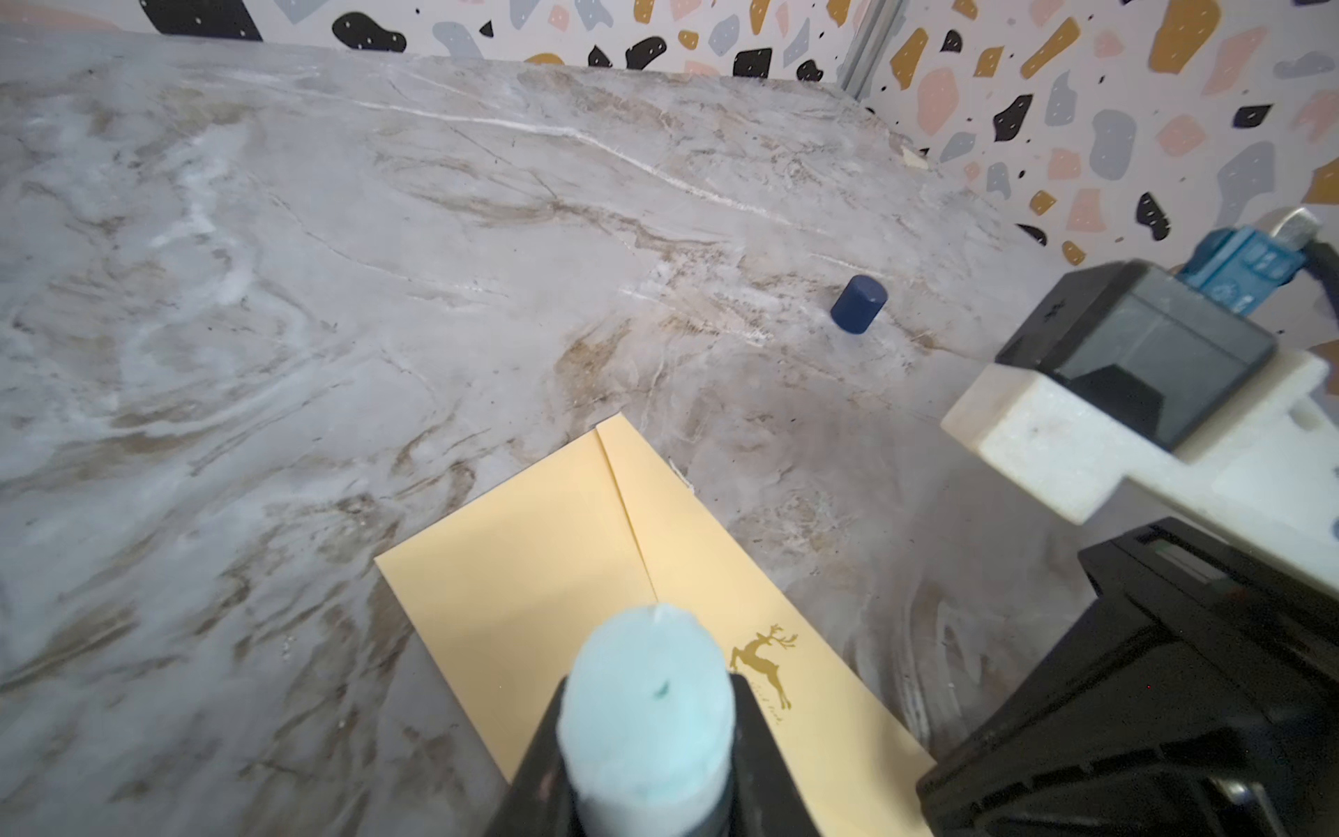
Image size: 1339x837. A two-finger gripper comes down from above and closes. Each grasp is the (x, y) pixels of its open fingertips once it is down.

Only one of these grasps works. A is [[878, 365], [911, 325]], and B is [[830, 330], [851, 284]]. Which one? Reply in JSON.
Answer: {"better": "B", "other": "misses"}

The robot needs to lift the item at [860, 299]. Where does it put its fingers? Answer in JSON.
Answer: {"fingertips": [[822, 292], [885, 333]]}

